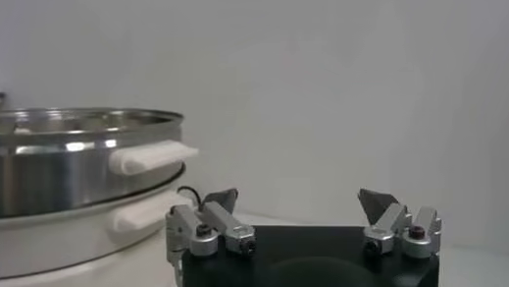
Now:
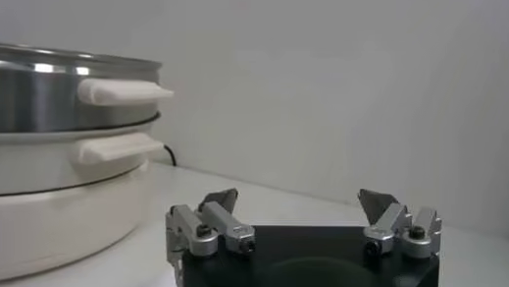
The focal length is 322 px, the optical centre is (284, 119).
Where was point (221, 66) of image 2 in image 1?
[238, 104]
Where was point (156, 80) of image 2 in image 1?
[179, 136]
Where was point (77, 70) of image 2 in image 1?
[106, 143]
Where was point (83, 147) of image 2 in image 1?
[117, 217]
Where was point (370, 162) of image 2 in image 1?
[397, 190]
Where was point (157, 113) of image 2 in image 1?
[182, 166]
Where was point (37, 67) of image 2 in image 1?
[69, 147]
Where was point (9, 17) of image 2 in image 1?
[35, 71]
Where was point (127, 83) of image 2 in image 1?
[153, 147]
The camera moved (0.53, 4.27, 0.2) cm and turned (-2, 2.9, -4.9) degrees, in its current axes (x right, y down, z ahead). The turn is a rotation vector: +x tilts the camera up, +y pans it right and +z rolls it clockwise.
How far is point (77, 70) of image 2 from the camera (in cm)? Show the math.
Match in image 1: (106, 143)
Lens distortion: small
With the camera's turn undone = (106, 143) rotated by (2, -2.9, 4.9) degrees = (83, 116)
Shift in y = 116 - 70 = 46 px
Pixels from centre = 116 - 119 = -3 px
Depth = (focal length * move down - pixels from centre * move ahead) / shift = (322 * 4.27 - (-3) * 0.2) / 46 = (1374.94 - (-0.6)) / 46 = 1375.54 / 46 = 29.9 cm
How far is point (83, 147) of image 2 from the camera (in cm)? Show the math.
Match in image 1: (117, 217)
Lens distortion: small
With the camera's turn undone = (117, 217) rotated by (2, -2.9, 4.9) degrees = (90, 192)
Shift in y = 192 - 147 = 45 px
Pixels from centre = 192 - 119 = 73 px
Depth = (focal length * move down - pixels from centre * move ahead) / shift = (322 * 4.27 - 73 * 0.2) / 45 = (1374.94 - 14.6) / 45 = 1360.34 / 45 = 30.2 cm
